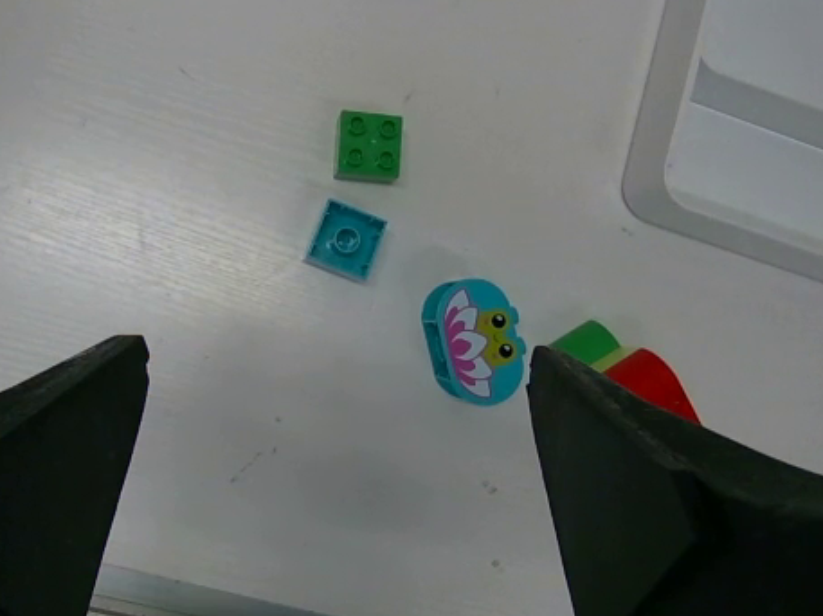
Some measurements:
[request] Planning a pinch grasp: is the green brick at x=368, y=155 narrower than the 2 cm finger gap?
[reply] no
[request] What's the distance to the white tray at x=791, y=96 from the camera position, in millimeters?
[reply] approximately 382 mm
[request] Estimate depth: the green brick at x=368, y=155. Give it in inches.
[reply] approximately 14.0 in
